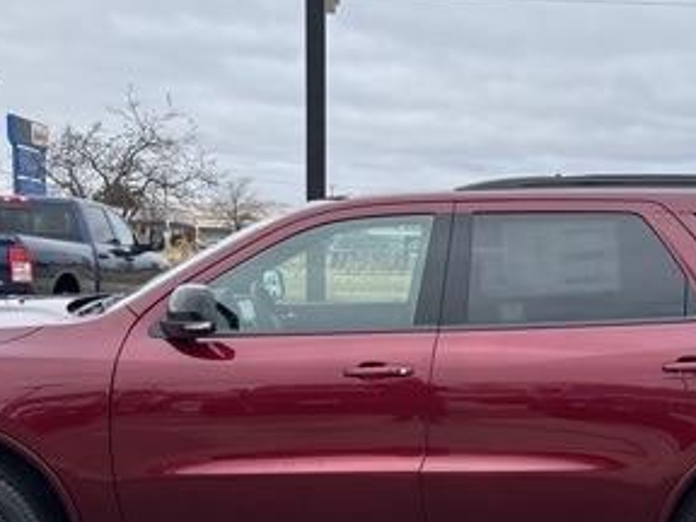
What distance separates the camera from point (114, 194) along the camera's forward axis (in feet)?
134

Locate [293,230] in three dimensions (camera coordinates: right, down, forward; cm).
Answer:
(-20, -11, 402)

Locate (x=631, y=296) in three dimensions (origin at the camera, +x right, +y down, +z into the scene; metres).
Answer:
(1.04, 0.13, 3.84)

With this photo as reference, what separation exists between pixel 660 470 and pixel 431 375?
2.92 feet

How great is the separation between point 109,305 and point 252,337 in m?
0.70

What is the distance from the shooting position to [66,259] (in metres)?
12.6

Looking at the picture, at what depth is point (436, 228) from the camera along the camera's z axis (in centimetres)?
397

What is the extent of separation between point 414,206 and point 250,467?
3.77 ft

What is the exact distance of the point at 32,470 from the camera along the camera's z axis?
12.9 feet

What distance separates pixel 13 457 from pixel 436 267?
67.8 inches

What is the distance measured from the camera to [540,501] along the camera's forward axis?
3.71 meters

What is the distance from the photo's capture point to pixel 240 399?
3742 mm

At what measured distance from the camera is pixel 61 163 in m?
41.9

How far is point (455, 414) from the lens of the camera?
12.2ft

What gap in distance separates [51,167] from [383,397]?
132 feet

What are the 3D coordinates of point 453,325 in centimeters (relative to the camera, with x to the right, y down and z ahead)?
(38, 23, 381)

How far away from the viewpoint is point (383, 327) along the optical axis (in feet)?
12.7

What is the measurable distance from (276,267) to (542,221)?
100cm
